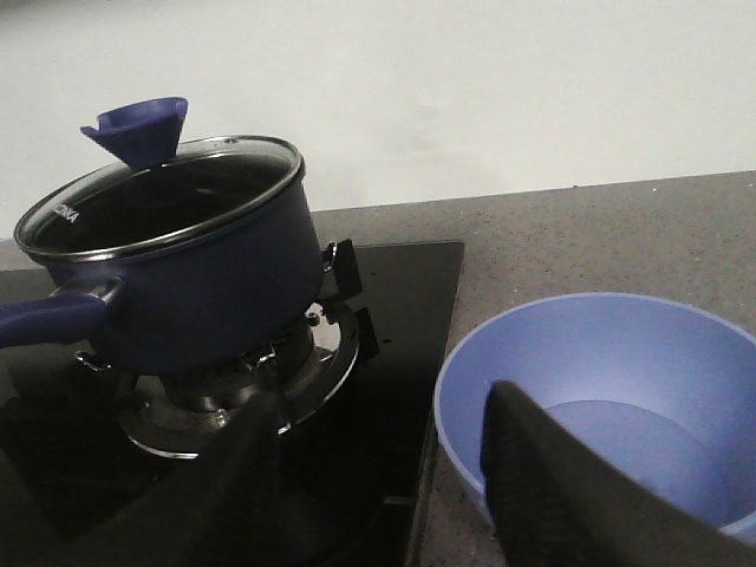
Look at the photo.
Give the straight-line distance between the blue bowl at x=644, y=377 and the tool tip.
about 24.4 centimetres

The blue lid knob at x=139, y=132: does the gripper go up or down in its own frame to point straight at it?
up

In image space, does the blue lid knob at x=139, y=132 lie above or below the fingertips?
above

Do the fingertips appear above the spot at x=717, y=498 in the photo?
yes

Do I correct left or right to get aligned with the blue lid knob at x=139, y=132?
left

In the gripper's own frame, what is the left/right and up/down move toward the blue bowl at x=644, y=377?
right: 14.3 centimetres and down: 9.3 centimetres

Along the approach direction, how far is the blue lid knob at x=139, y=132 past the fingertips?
about 24.0 centimetres

